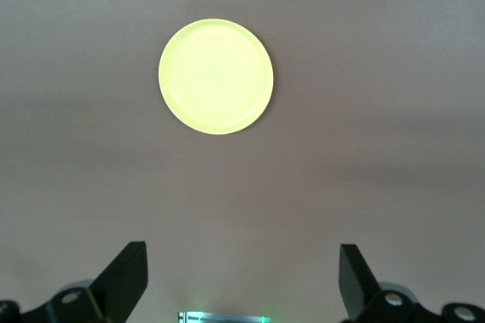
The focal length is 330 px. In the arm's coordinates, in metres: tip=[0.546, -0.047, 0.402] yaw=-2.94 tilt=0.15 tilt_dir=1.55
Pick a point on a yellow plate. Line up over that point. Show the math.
Yellow plate: pixel (216, 74)
Where the gripper would land: (266, 107)
Gap right in the picture ≈ -0.083 m
Gap up in the picture ≈ 0.056 m
Picture right, in the arm's axes = (cos(yaw), sin(yaw)) = (cos(-2.94), sin(-2.94)) = (-0.980, -0.200)
Picture up, in the arm's axes = (-sin(yaw), cos(yaw)) = (0.200, -0.980)
Move = gap right × picture right + gap up × picture up = -0.083 × (-0.980, -0.200) + 0.056 × (0.200, -0.980) = (0.093, -0.038) m
Goal = tip + move = (0.546, -0.047) + (0.093, -0.038) = (0.639, -0.085) m
Distance to move = √(0.093² + (-0.038)²) = 0.100 m
Lined up already (within 0.02 m)? 0.100 ≥ 0.02, so no
